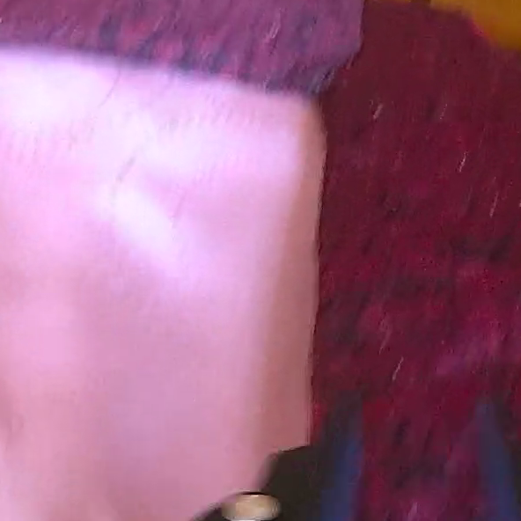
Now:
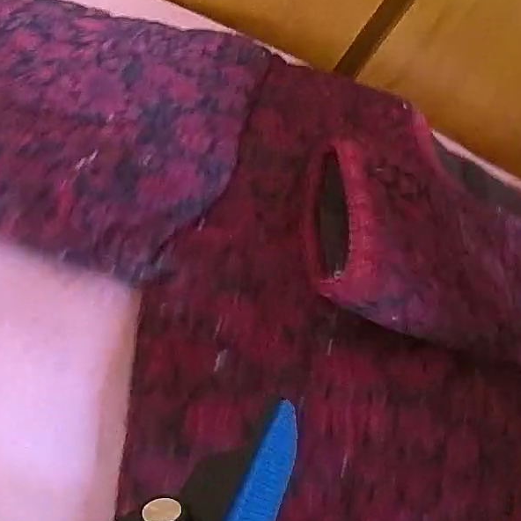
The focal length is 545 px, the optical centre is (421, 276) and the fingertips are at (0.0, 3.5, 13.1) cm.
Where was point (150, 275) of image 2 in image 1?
[323, 88]
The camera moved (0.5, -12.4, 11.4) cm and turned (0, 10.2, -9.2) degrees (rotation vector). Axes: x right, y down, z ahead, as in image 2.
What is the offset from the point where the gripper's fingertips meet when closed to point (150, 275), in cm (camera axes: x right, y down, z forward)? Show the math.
Match in image 1: (323, 88)
Lens distortion: too large to triangulate
Depth ≈ 18.1 cm
Right of the camera ≈ -9.9 cm
Down from the camera ≈ 0.0 cm
From the fingertips = (right, down, depth) − fingertips = (-9.9, 0.0, 18.1) − (0.0, 3.5, 13.1) = (-9.9, -3.5, 5.0) cm
Between the fingers? no
